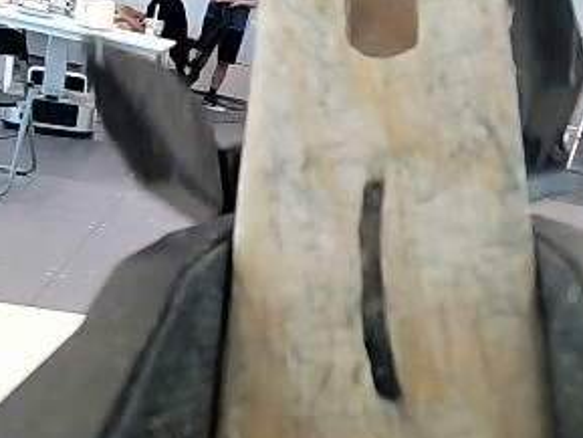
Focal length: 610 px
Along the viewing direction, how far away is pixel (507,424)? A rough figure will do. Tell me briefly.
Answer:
Close to 7 cm.
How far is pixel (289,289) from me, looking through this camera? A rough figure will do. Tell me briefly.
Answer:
Roughly 8 cm from the viewpoint.
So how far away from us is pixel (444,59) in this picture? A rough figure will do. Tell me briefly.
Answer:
Roughly 8 cm.
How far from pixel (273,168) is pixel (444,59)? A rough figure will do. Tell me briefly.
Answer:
I get 3 cm.
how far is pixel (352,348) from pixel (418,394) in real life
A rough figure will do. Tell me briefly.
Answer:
roughly 1 cm
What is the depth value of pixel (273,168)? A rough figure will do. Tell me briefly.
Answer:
I'd estimate 8 cm.
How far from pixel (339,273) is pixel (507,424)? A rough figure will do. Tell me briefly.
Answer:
My estimate is 3 cm.
